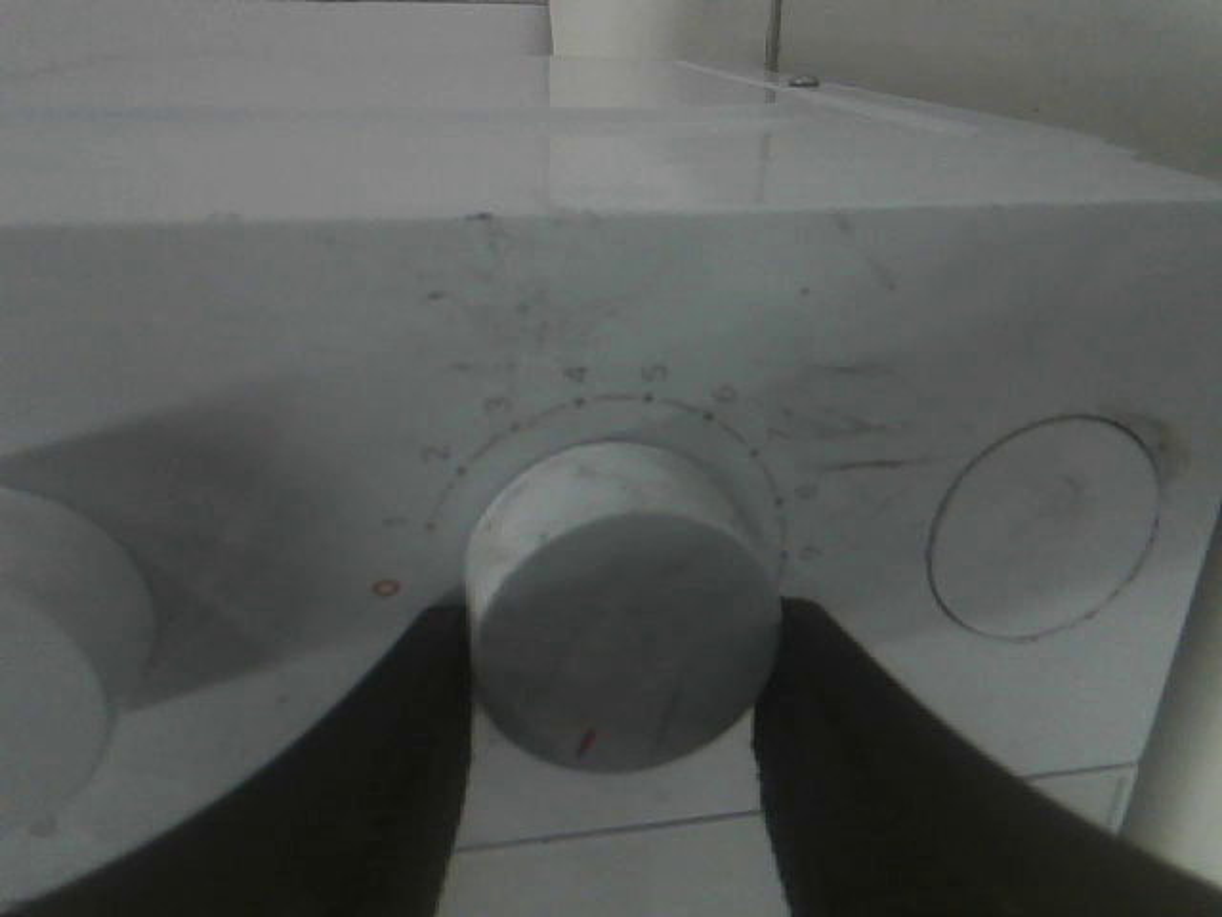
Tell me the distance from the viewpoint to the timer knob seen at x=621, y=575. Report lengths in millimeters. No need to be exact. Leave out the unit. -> 105
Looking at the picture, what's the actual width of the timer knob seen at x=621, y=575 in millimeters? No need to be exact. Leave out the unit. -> 35
